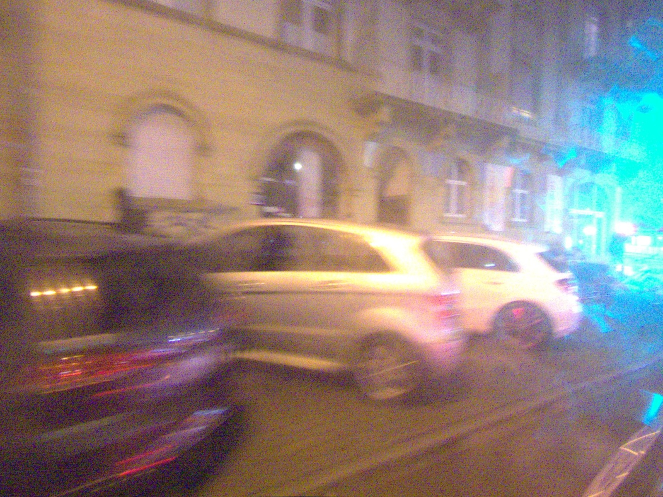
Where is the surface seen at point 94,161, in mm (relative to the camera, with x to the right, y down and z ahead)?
(-4436, -1561, 7404)

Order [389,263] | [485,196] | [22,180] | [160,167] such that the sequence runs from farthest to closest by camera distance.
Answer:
[485,196]
[160,167]
[22,180]
[389,263]

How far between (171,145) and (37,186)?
2576 mm

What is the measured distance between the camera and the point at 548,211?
16.3m

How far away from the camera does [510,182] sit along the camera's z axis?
14.8 m

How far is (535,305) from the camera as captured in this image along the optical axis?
5.41m

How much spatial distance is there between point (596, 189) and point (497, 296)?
54.6ft

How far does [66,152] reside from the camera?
711cm

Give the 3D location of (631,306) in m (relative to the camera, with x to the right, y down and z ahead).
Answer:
(6.12, 1.15, 8.88)

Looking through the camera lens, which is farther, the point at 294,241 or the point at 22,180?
the point at 22,180

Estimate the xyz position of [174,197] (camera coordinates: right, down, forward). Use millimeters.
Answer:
(-3270, -1013, 8336)

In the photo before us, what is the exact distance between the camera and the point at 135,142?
7.99 metres

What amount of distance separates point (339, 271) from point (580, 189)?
1800 cm

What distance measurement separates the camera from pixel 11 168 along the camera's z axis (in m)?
6.62

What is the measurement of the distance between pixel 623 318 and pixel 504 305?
3.67 metres

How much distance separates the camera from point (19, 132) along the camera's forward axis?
670 cm

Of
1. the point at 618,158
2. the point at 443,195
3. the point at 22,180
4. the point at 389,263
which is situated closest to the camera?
the point at 389,263

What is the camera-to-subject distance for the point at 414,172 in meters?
12.2

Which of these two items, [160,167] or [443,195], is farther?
[443,195]

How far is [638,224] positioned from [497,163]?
233ft

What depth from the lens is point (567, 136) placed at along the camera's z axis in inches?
638

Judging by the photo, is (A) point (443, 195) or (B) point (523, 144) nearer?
(A) point (443, 195)

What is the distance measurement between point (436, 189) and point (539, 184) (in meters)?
5.64
